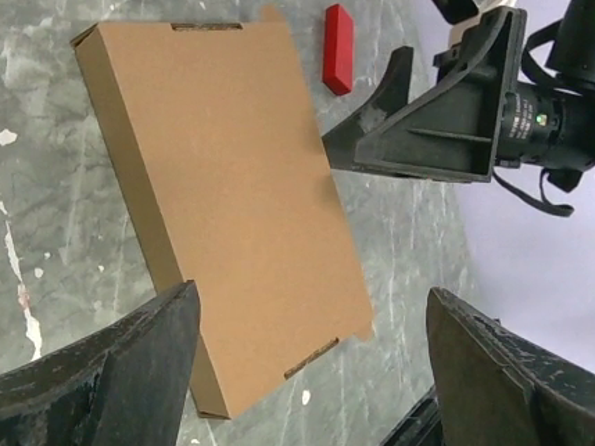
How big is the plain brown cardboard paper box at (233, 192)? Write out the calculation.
True size: about 20.4 cm
Edges: (177, 25), (293, 372)
Size in pixels = sqrt((293 - 177)^2 + (372 - 25)^2) = 366 px
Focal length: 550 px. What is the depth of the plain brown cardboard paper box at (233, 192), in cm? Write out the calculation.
Depth = focal length * true size / size in pixels = 550 * 20.4 / 366 = 30.7 cm
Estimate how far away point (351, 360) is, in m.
0.431
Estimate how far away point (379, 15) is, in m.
0.621
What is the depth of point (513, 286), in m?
0.758
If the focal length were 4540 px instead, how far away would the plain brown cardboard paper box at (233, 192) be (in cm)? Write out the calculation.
Depth = focal length * true size / size in pixels = 4540 * 20.4 / 366 = 253.0 cm
